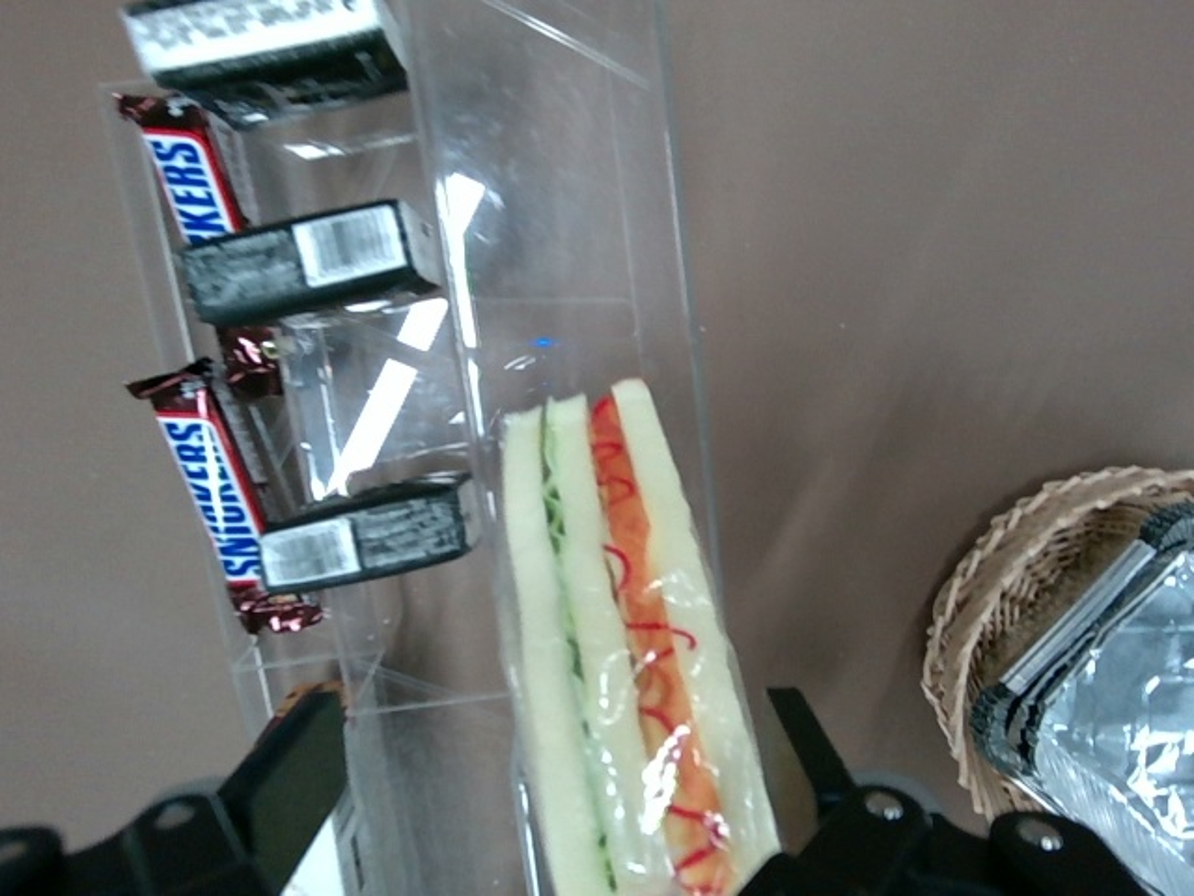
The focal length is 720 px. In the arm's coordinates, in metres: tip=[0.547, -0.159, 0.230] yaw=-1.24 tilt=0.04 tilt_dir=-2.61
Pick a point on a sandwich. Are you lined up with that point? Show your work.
Sandwich: at (644, 773)
Going straight down, the gripper lands at: (566, 641)
Offset right in the image ≈ 0.018 m
Offset up in the image ≈ -0.021 m
Image right, in the arm's axes = (cos(yaw), sin(yaw)) = (cos(-1.24), sin(-1.24)) = (0.325, -0.946)
Image up, in the arm's axes = (-sin(yaw), cos(yaw)) = (0.946, 0.325)
Move = offset right × image right + offset up × image up = 0.018 × (0.325, -0.946) + (-0.021) × (0.946, 0.325) = (-0.014, -0.024) m
Goal = tip + move = (0.547, -0.159) + (-0.014, -0.024) = (0.533, -0.183) m
Distance to move = √((-0.014)² + (-0.024)²) = 0.028 m
Lined up (within 0.02 m)? 0.028 ≥ 0.02, so no
